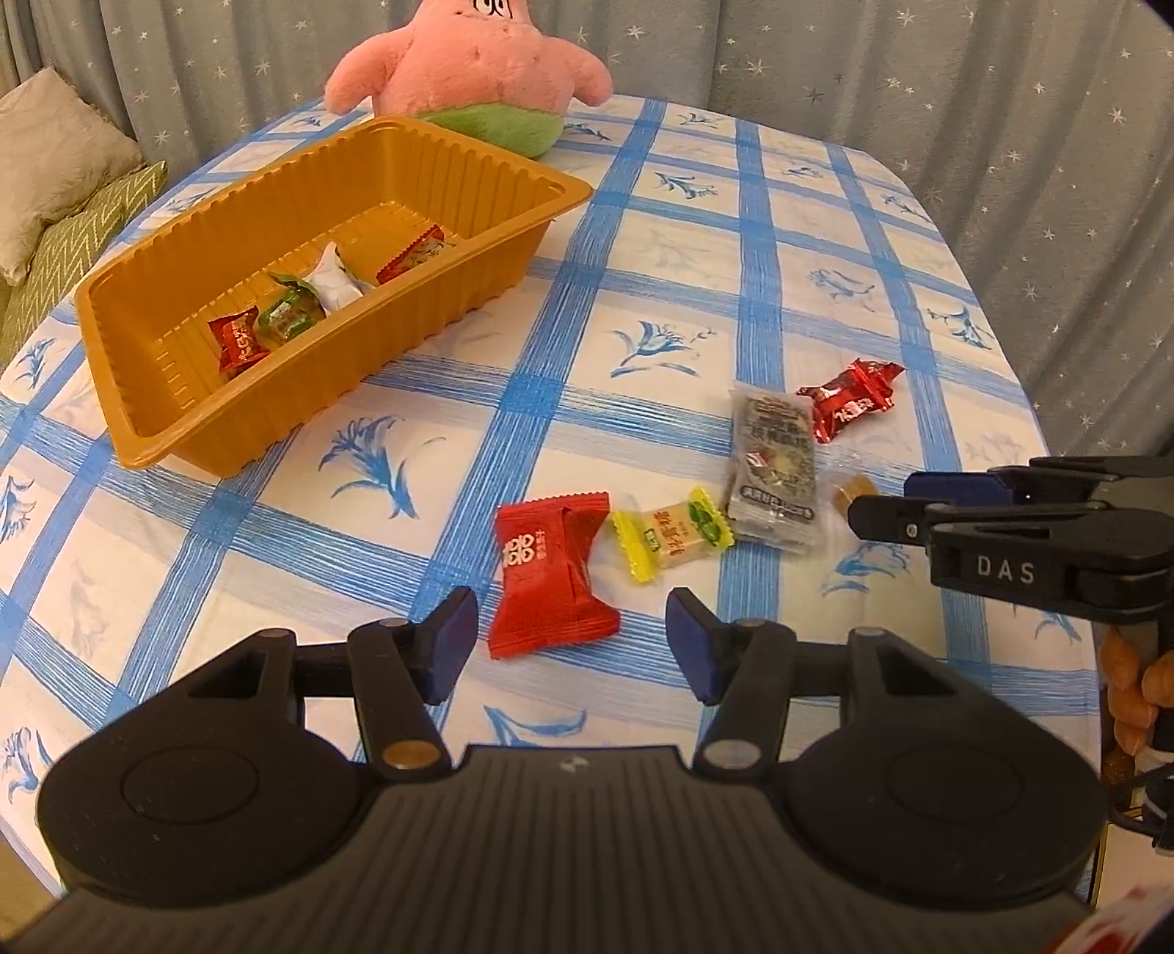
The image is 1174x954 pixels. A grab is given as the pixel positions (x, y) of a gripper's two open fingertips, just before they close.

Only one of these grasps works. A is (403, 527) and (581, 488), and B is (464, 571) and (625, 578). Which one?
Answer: B

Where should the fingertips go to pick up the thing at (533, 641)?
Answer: [[476, 575], [615, 572]]

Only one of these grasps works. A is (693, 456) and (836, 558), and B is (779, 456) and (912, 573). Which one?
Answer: A

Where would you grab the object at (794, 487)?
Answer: [[698, 456], [833, 558]]

